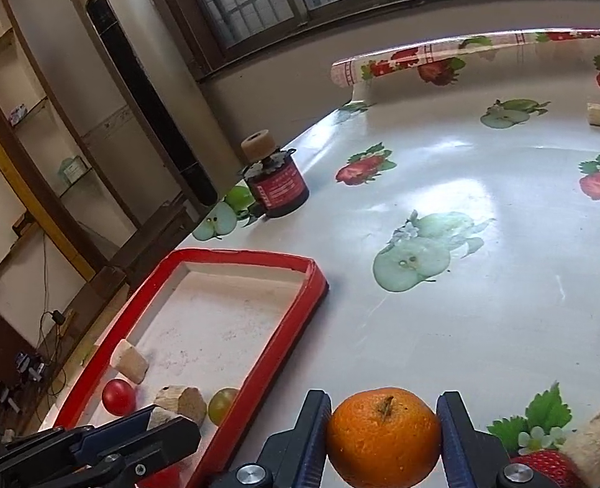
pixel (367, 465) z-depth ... 90 millimetres
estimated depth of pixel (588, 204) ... 231 millimetres
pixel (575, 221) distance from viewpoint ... 226 millimetres
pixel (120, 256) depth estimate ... 1562 millimetres
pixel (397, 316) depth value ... 240 millimetres
